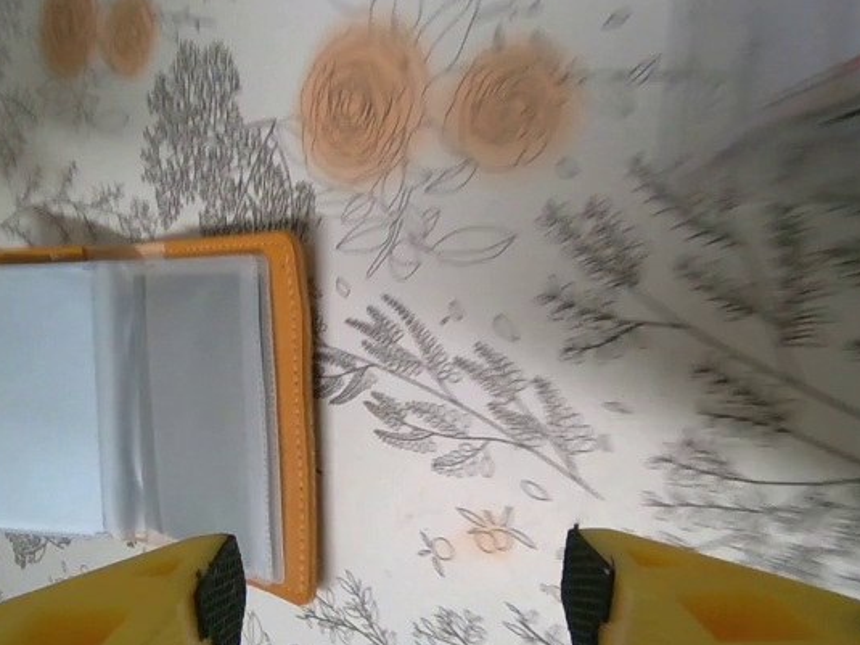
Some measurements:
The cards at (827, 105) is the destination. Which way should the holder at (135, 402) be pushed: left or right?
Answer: Right
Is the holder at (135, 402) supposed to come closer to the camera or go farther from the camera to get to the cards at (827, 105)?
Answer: Closer
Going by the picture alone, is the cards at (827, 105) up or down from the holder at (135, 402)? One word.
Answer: Up
